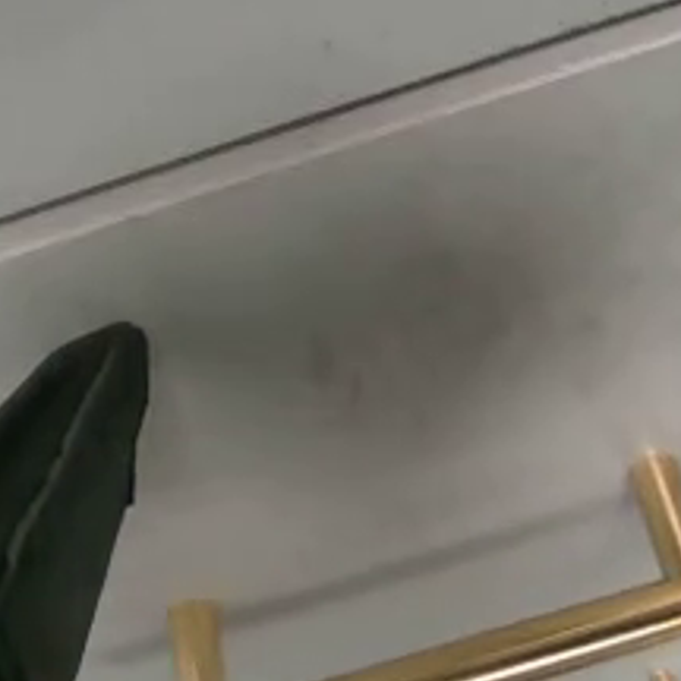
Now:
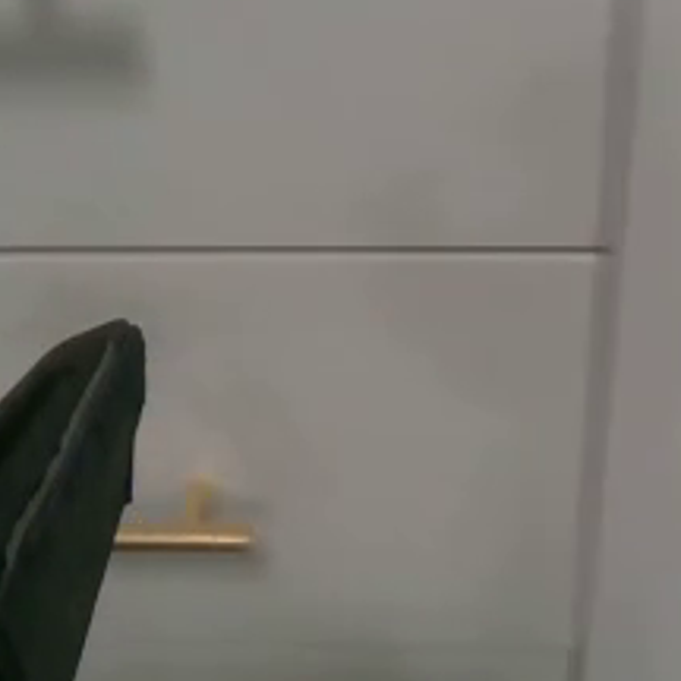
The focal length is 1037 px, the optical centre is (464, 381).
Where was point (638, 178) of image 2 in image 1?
out of view
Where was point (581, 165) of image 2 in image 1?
out of view
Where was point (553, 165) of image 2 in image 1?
out of view
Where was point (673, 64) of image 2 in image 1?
out of view
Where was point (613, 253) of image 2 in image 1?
out of view
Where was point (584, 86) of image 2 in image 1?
out of view
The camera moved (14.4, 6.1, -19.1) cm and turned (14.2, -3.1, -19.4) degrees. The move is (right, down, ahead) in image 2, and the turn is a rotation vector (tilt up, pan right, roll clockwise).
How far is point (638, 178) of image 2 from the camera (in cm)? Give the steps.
In image 1: out of view, so can't triangulate
Depth by eye ≈ 32.9 cm
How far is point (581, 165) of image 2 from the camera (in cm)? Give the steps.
In image 1: out of view, so can't triangulate
Depth by eye ≈ 32.6 cm
